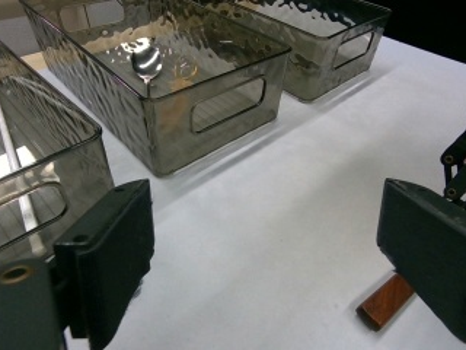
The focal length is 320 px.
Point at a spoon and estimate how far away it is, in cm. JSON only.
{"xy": [146, 57], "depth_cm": 37.1}
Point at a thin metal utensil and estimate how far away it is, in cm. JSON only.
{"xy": [10, 149], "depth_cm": 26.8}
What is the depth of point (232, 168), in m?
0.281
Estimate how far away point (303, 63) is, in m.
0.340
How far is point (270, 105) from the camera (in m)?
0.316
